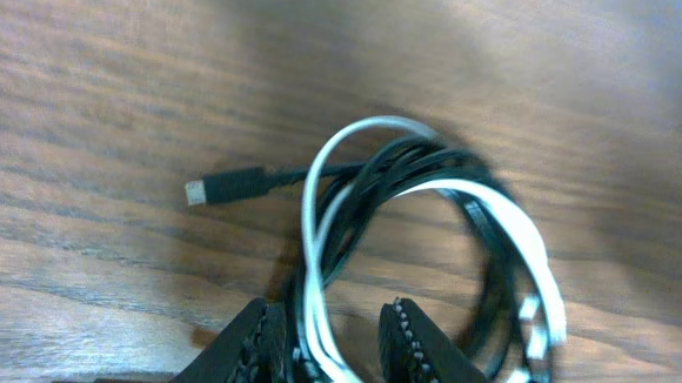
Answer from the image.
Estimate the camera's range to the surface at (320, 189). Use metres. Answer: 0.151 m.
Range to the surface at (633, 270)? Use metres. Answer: 0.199 m.
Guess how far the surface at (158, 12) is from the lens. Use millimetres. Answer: 140 mm.
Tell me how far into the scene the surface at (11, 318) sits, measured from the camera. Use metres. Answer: 0.116 m.
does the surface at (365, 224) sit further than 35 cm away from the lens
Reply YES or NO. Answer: NO.
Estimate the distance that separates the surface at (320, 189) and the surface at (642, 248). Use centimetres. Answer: 17.8 cm.
